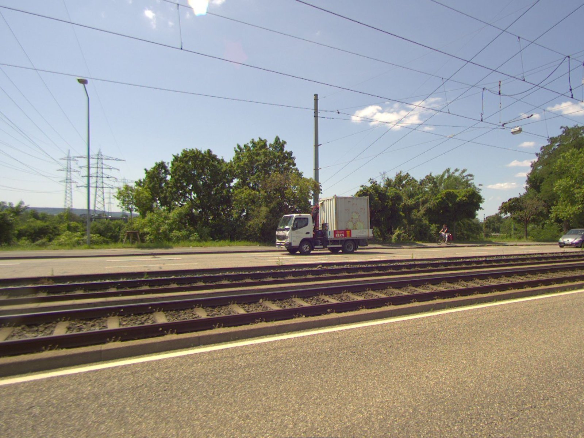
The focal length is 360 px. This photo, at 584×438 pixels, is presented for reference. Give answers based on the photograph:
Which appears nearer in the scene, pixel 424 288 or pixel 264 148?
pixel 424 288

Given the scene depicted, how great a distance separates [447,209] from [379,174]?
9.39 metres

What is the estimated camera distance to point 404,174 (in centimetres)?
3952

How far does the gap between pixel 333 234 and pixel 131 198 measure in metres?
12.5

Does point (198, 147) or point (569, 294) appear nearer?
point (569, 294)

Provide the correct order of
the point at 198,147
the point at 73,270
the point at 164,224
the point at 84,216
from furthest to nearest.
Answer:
1. the point at 198,147
2. the point at 164,224
3. the point at 84,216
4. the point at 73,270

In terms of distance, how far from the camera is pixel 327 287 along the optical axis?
8096 millimetres

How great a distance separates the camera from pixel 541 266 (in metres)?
12.1

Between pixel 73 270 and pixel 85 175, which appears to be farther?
pixel 85 175

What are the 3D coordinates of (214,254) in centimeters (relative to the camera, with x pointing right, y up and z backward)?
(-367, -163, -1738)

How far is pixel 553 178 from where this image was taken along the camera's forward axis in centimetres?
4469

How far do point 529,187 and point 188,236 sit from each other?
5794 centimetres

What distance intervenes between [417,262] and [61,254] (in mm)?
16421

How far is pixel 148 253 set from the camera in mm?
18674

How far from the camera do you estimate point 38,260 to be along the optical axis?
48.6ft

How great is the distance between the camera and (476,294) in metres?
6.69

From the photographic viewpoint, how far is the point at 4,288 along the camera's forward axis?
26.8 feet

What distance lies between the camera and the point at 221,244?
2401 centimetres

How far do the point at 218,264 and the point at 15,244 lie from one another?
588 inches

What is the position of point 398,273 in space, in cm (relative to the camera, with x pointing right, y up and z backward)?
(299, -146, -987)

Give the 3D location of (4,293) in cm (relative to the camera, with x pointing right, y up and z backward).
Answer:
(-605, -151, -805)

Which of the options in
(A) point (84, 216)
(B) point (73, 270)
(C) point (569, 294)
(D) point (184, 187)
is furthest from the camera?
(D) point (184, 187)

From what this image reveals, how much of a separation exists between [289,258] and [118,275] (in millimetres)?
6501
